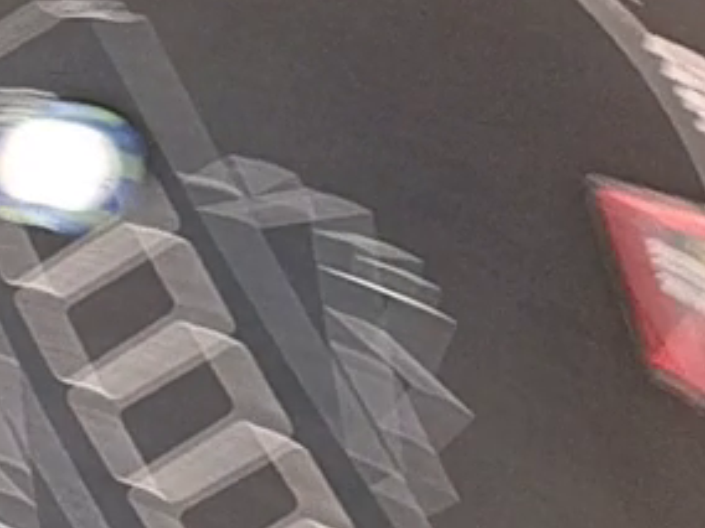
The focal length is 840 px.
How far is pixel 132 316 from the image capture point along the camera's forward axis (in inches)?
9.94

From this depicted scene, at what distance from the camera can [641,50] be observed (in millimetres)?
267

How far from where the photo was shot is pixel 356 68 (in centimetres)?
26.3

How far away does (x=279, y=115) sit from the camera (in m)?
0.261

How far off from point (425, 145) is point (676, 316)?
0.316 ft

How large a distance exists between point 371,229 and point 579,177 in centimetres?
6.9

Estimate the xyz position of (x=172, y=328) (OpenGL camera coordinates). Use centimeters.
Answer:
(-5.5, -1.9, -25.3)

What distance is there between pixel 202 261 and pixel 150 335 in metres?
0.028

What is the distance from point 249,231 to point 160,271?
3.0 cm

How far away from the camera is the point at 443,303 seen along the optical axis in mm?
255

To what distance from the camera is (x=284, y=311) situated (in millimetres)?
254

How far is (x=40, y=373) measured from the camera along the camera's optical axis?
0.250 meters

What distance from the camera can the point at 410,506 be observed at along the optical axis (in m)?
0.248

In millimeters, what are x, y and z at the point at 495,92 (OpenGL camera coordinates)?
(45, 55, -264)

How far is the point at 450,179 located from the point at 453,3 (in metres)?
0.060

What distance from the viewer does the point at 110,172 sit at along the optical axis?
0.834 ft

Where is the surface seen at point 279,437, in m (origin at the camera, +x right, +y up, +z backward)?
(-0.022, -0.052, -0.250)

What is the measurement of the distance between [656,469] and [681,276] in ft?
0.206
